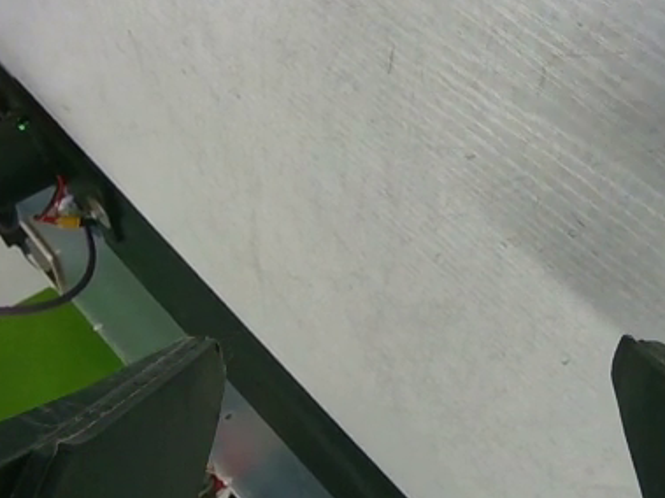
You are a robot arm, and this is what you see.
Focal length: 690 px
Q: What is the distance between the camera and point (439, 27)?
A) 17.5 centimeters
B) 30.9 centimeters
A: A
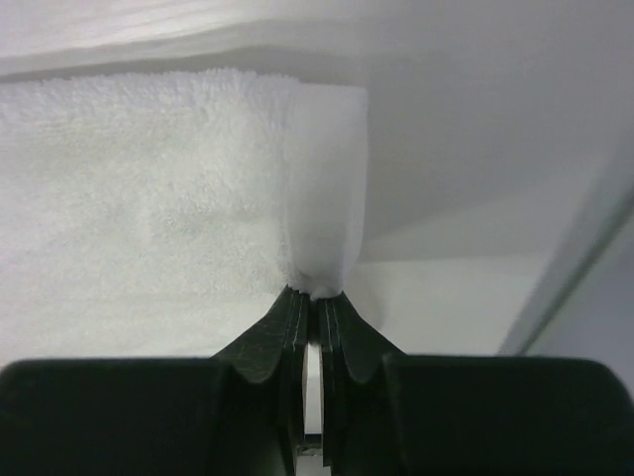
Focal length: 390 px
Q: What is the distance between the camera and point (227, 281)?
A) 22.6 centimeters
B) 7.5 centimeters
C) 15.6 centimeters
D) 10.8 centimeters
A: C
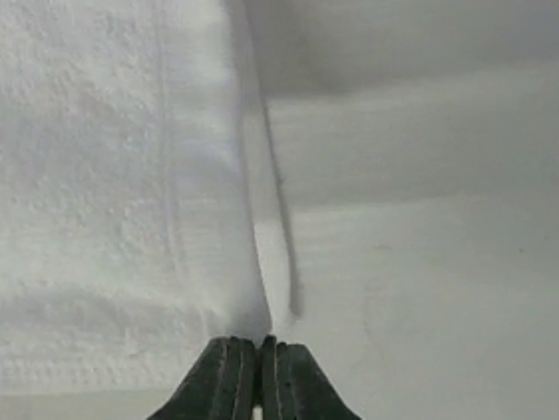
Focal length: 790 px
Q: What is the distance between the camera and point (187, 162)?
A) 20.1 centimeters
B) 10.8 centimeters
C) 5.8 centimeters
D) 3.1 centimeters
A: A
